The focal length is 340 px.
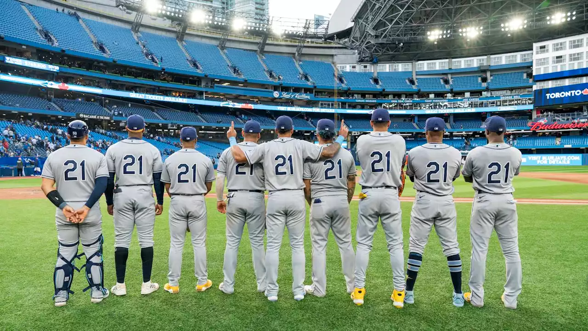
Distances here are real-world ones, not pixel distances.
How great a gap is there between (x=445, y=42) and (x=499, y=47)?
7941 millimetres

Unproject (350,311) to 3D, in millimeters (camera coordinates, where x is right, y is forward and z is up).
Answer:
(678, 4012, -1738)

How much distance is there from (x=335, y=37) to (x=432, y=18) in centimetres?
1508

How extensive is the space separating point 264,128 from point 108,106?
65.4ft

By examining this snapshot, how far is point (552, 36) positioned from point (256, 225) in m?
58.4

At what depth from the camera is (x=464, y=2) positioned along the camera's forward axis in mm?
45031

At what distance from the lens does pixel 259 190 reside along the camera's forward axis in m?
4.66

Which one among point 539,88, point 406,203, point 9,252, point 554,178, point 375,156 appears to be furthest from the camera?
point 539,88

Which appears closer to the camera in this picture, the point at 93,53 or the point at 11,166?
the point at 11,166

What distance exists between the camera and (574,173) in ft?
88.3

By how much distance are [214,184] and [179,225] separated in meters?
19.1

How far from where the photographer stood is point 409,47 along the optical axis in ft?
180

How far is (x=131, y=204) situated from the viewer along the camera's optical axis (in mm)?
4504

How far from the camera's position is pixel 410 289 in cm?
433

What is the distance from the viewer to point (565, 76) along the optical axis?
145 feet

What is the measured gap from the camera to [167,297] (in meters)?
4.44

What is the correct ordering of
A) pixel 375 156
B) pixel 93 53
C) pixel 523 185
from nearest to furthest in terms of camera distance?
pixel 375 156 → pixel 523 185 → pixel 93 53

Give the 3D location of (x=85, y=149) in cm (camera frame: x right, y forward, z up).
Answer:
(-273, 439, 21)

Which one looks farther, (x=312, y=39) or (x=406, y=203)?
(x=312, y=39)

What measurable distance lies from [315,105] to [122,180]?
171 feet

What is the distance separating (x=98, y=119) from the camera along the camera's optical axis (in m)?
38.1

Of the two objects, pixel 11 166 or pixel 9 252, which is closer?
pixel 9 252

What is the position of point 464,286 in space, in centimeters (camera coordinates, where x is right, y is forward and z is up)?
(244, 482, -174)
